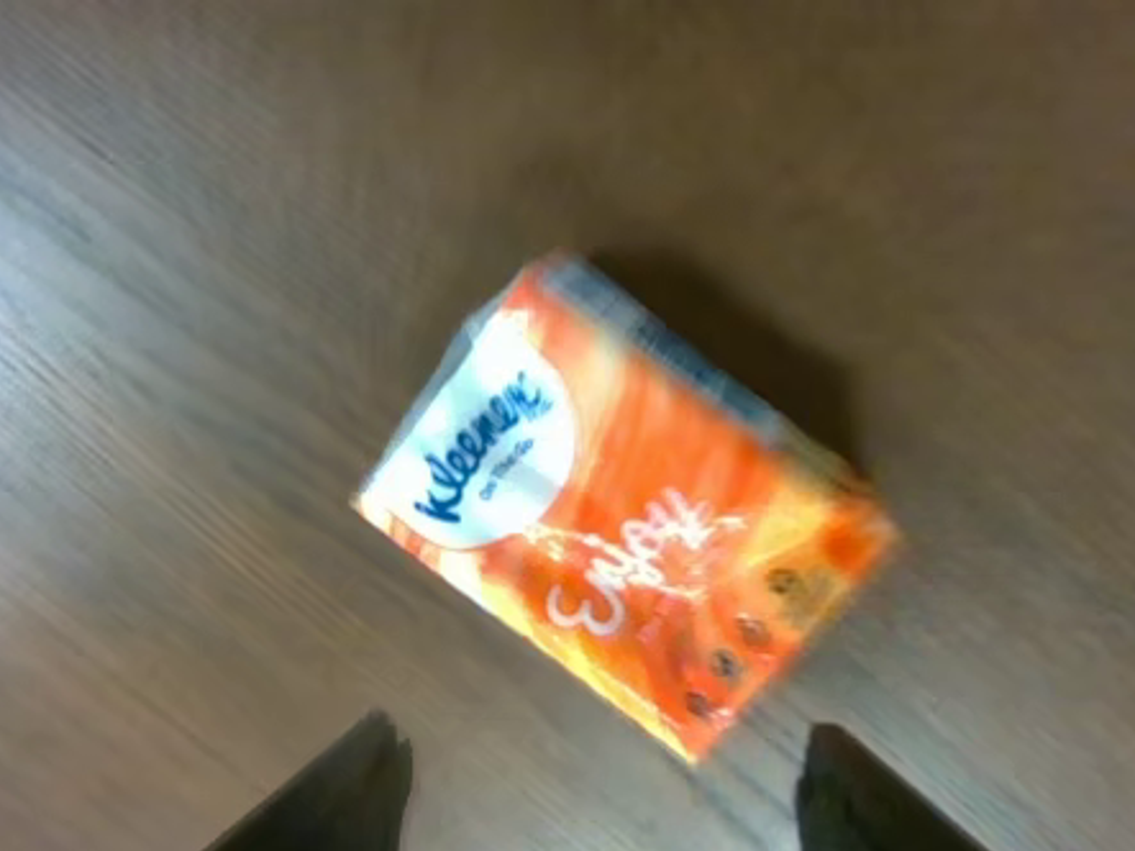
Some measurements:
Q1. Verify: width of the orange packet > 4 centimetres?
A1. Yes.

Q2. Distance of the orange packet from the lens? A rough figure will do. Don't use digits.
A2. Thirteen centimetres.

